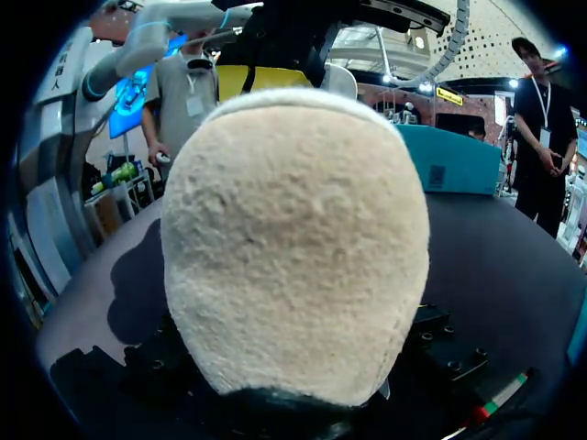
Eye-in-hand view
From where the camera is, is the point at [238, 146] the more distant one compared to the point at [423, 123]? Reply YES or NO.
NO
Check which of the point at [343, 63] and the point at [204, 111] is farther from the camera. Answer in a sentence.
The more distant is the point at [343, 63].
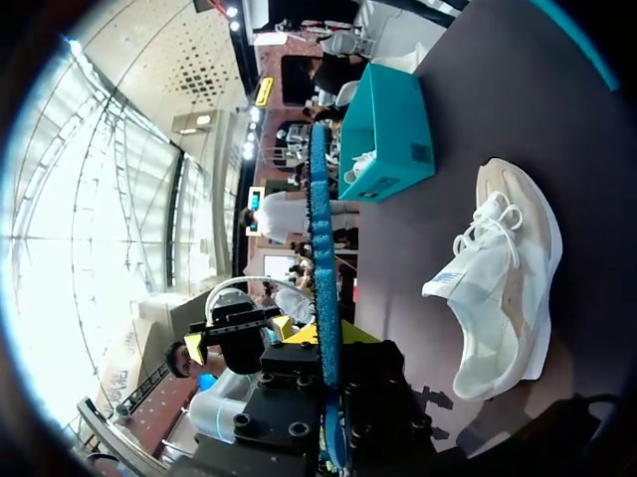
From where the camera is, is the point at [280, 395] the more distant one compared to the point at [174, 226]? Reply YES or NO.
NO
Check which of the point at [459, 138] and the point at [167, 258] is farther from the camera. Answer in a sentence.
The more distant is the point at [167, 258].
